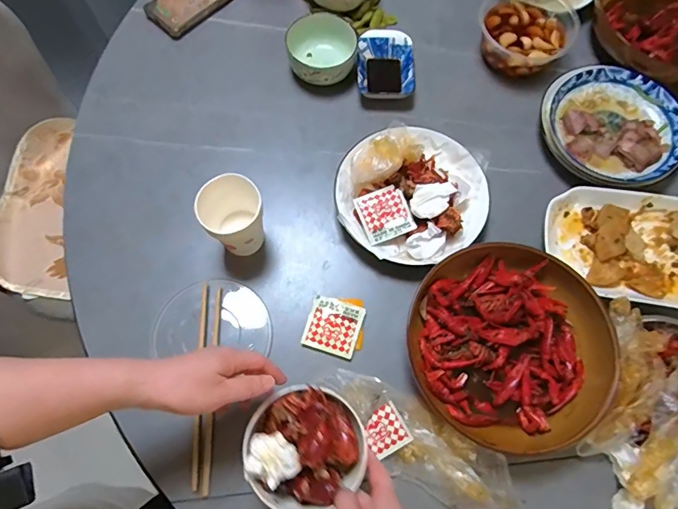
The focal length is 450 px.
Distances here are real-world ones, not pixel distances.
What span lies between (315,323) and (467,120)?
37.9cm

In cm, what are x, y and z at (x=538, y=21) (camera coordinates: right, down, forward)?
(31.2, -36.5, 70.4)

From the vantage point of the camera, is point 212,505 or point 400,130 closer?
point 212,505

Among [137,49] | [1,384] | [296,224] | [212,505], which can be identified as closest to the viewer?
[1,384]

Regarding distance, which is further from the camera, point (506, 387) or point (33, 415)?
point (506, 387)

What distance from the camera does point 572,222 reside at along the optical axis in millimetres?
616

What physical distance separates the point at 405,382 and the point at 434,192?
0.779ft

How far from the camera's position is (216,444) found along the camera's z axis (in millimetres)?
515

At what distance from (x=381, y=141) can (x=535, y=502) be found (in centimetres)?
46.6

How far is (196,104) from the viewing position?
0.694 metres

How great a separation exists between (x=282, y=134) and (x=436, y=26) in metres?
0.327

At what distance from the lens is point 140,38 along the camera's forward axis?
2.370ft

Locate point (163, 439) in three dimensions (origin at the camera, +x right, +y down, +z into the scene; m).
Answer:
(-0.206, 0.216, 0.526)

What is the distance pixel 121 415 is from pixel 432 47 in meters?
0.689

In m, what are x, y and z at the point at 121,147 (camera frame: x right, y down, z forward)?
(-0.317, -0.155, 0.654)

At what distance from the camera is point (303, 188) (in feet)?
2.110

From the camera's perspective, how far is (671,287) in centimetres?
58.7

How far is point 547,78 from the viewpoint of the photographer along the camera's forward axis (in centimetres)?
70.1

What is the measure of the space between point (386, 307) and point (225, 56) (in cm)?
47.9

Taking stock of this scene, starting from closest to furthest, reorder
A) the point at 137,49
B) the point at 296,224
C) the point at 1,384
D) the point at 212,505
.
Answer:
the point at 1,384 < the point at 212,505 < the point at 296,224 < the point at 137,49

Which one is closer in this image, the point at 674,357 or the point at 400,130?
the point at 674,357

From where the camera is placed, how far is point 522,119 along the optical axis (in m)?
0.681

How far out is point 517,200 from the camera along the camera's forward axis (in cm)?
61.5
